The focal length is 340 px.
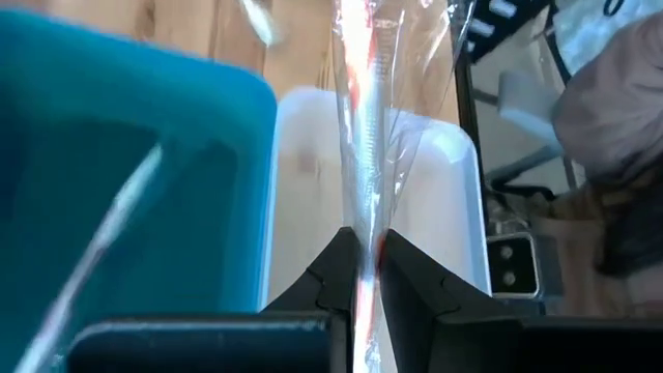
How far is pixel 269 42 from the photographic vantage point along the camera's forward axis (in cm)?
25.1

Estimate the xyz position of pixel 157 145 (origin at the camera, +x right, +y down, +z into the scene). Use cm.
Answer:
(-10.5, -2.6, 19.9)

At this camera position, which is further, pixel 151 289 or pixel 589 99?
pixel 589 99

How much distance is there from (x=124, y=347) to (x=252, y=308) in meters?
0.112

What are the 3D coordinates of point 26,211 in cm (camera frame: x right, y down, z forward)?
(-15.4, 1.1, 16.6)

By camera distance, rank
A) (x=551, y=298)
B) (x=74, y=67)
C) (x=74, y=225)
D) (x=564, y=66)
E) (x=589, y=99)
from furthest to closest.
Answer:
(x=564, y=66) > (x=589, y=99) > (x=551, y=298) > (x=74, y=225) > (x=74, y=67)

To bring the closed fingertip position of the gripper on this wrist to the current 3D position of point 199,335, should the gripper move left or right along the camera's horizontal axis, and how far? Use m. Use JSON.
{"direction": "left", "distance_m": 0.024}

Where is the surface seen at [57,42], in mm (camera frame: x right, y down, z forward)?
(-117, -62, 141)

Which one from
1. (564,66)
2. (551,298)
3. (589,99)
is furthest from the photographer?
(564,66)

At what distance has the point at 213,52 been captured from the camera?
0.233m

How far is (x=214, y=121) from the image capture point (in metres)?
0.193

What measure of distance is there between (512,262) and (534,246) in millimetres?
19

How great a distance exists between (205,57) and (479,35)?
0.494 metres

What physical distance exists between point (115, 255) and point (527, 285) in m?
0.255

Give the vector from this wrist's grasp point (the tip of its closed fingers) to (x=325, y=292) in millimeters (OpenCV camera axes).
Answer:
(-12, 1, -45)

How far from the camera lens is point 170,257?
187mm

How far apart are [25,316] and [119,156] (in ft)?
0.290

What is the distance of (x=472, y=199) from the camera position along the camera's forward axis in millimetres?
208

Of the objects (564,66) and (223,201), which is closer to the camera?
(223,201)

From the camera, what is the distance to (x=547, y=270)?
228 mm

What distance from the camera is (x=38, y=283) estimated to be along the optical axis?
162 mm

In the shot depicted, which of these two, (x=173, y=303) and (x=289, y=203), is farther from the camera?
(x=289, y=203)

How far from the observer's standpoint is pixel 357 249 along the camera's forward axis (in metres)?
0.091

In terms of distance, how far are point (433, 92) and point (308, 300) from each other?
0.925 feet

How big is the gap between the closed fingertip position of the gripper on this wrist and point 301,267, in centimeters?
11.0

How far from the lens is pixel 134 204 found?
0.187m

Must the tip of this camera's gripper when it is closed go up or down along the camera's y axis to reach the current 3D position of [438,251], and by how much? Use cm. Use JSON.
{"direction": "down", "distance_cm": 2.4}
